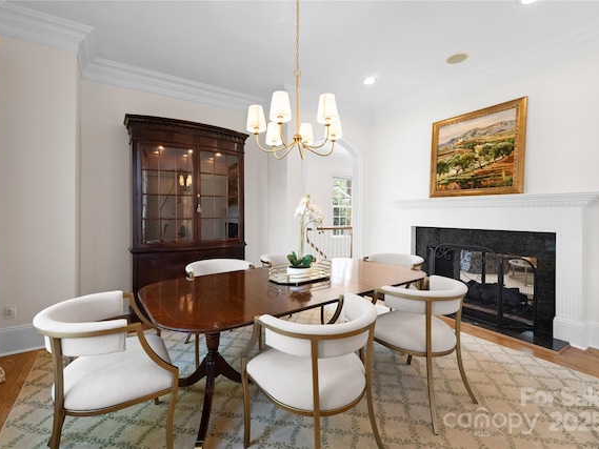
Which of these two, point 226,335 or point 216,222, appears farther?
point 216,222

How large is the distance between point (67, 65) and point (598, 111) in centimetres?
475

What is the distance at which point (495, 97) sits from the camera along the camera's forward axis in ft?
10.8

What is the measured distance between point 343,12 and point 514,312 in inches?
135

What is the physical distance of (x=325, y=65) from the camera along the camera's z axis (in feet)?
10.5

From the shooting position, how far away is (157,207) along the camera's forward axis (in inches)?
127

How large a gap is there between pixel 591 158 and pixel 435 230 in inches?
62.9

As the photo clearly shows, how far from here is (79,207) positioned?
2991 mm

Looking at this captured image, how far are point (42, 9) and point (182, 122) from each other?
1.35 m

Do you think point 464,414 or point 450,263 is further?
point 450,263

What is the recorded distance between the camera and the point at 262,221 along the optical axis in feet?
13.9

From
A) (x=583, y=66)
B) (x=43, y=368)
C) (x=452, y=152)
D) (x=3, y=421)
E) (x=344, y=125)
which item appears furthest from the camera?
(x=344, y=125)

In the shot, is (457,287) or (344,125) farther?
(344,125)

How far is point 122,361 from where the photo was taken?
142 cm

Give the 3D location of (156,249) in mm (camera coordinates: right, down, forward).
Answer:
(-1586, 280, 3152)

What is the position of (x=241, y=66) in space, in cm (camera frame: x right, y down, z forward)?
(-65, -176, 321)

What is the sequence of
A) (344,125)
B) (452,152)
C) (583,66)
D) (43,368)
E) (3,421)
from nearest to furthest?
(3,421)
(43,368)
(583,66)
(452,152)
(344,125)

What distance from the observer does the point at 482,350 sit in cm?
259

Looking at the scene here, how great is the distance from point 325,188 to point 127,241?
5.23m

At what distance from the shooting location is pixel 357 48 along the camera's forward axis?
2883 mm

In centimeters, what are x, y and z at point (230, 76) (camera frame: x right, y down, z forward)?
(-83, -177, 342)

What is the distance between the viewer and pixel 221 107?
154 inches

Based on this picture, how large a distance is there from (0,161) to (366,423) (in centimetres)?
333
